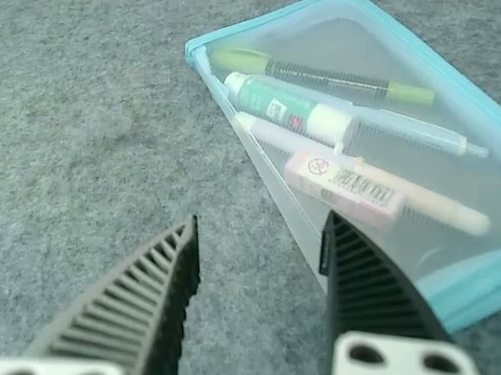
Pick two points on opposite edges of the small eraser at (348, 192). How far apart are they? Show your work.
True span ≈ 6.0 cm
Edge pixels: (287, 163), (397, 215)
Apparent span = √((397 - 287)² + (215 - 163)²) = 122 px
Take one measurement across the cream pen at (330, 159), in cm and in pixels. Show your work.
True span ≈ 14.4 cm
Edge pixels: (236, 117), (488, 229)
Apparent span = √((488 - 236)² + (229 - 117)²) = 276 px
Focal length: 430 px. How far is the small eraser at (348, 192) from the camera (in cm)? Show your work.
Distance from the camera = focal length × true span / apparent span = 430 × 6.0 / 122 = 21.1 cm
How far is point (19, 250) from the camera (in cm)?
24.8
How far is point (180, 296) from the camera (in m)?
0.11
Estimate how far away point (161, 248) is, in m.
0.11
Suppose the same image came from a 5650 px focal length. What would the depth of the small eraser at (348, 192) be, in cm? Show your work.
Distance from the camera = focal length × true span / apparent span = 5650 × 6.0 / 122 = 277.9 cm
